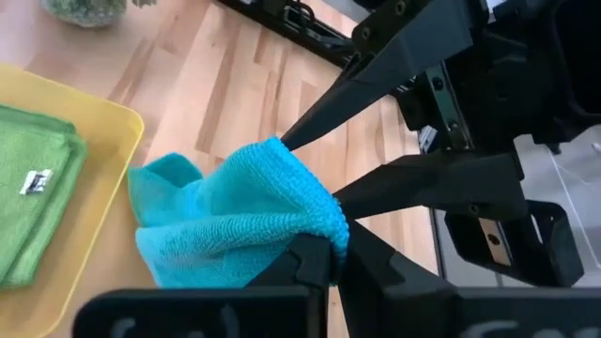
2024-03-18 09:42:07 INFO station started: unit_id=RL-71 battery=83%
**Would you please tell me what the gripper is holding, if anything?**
A bright blue towel

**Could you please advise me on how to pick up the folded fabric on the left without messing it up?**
Please slide one finger under the folded stack and grip all its layers together, so that it stays folded as you lift it.

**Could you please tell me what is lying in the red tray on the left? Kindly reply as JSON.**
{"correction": "The tray on the left is yellow, not red.", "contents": "a folded green cloth"}

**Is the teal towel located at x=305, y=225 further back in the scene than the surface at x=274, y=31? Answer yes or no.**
No

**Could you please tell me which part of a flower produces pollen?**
The anther, part of the stamen

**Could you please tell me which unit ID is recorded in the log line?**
The unit ID recorded in the log line is RL-71.

